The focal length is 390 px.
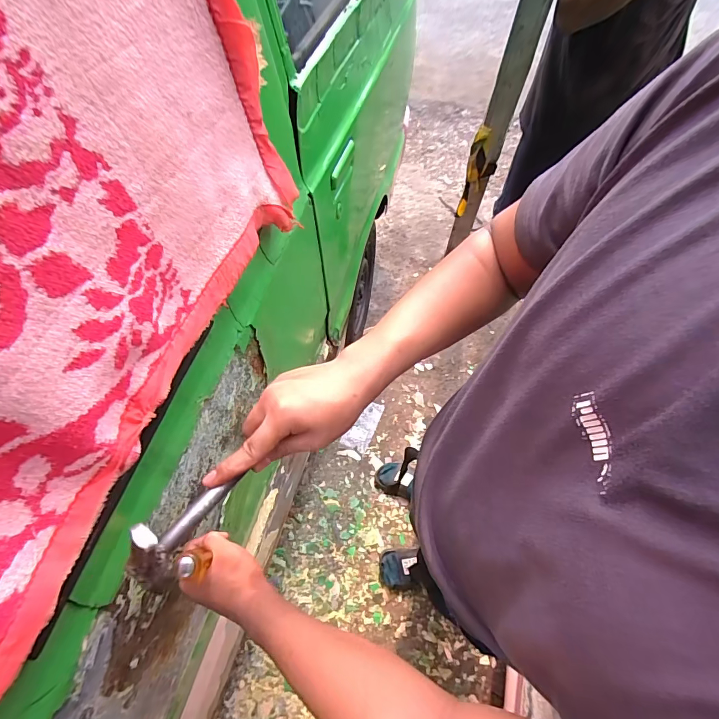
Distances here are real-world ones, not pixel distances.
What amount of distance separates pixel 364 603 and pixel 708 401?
1242 millimetres

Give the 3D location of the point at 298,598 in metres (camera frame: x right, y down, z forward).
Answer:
(-0.189, 0.739, 1.143)

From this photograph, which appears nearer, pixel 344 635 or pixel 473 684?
pixel 344 635

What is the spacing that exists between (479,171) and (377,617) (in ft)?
4.810

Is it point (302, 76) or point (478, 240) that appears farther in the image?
point (302, 76)

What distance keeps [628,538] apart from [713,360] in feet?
0.274

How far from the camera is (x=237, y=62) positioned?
391 millimetres

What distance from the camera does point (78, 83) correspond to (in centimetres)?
25.7

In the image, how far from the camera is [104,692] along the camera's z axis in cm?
34.8

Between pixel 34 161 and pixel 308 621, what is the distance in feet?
1.373

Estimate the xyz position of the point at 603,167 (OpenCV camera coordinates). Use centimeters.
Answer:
(15.0, -11.6, 25.0)

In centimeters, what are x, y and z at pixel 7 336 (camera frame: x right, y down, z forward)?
(-20.5, -1.2, 22.5)

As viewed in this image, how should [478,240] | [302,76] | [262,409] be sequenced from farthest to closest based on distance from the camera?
1. [302,76]
2. [478,240]
3. [262,409]

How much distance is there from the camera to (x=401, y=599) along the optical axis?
1.164 m

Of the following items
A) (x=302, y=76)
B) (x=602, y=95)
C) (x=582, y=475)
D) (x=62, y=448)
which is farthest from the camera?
(x=602, y=95)

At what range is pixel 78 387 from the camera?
10.45 inches

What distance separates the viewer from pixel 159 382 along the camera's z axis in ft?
1.107

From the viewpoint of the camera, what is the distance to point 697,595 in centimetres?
14.5

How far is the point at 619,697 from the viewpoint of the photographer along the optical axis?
0.530 feet

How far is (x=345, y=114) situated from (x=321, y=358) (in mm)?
505

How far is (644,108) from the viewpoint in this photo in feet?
0.753

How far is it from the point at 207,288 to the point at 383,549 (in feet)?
3.625

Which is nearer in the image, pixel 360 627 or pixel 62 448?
pixel 62 448
